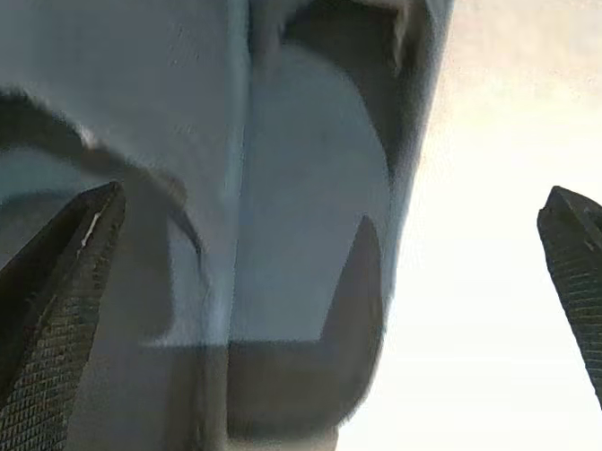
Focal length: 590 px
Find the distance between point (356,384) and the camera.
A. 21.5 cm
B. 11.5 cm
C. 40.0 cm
A

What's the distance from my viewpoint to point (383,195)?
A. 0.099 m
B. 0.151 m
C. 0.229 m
C

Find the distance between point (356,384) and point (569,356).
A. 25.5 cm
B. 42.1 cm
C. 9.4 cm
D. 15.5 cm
C

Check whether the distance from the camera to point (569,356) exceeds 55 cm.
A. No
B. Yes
A

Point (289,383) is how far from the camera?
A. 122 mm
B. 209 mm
B

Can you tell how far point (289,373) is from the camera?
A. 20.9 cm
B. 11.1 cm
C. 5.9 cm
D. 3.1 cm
A

